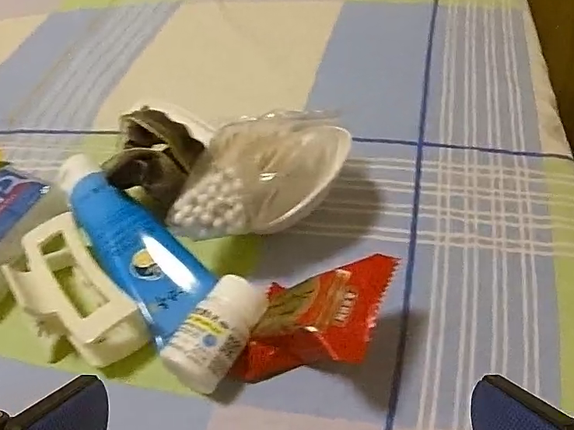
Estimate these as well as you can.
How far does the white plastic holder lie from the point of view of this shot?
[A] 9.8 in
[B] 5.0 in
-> [A] 9.8 in
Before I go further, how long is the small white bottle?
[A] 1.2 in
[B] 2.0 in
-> [B] 2.0 in
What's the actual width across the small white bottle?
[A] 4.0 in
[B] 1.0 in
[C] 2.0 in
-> [B] 1.0 in
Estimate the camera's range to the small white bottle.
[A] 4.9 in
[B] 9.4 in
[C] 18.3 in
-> [B] 9.4 in
